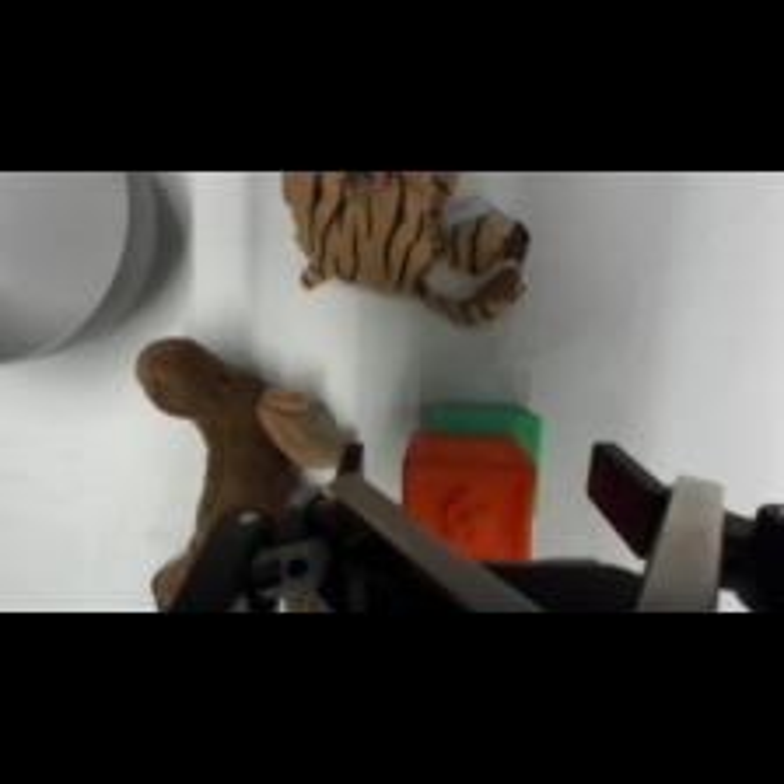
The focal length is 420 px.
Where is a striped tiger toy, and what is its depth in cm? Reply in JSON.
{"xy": [372, 229], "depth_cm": 20.7}
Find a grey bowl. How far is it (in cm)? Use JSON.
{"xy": [78, 250], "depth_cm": 27.3}
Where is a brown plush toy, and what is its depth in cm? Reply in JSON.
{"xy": [257, 435], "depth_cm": 23.3}
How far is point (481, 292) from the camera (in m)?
0.208
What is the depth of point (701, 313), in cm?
25.3
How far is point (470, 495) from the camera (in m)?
0.169
